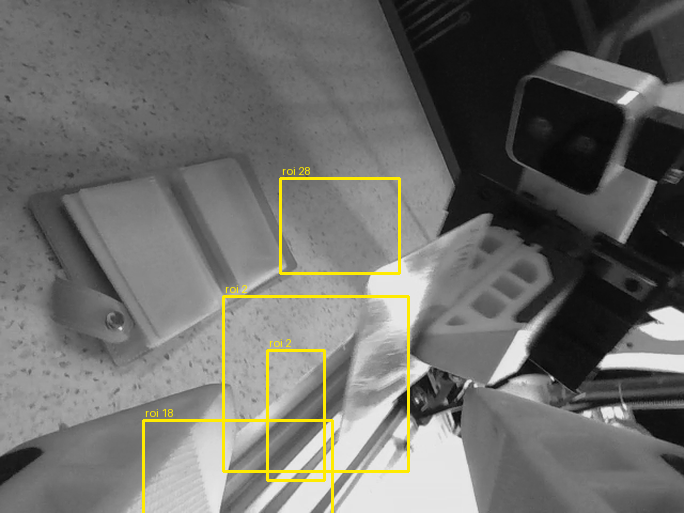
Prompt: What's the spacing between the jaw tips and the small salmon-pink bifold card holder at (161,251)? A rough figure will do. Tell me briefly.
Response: 20 centimetres from the fingertips.

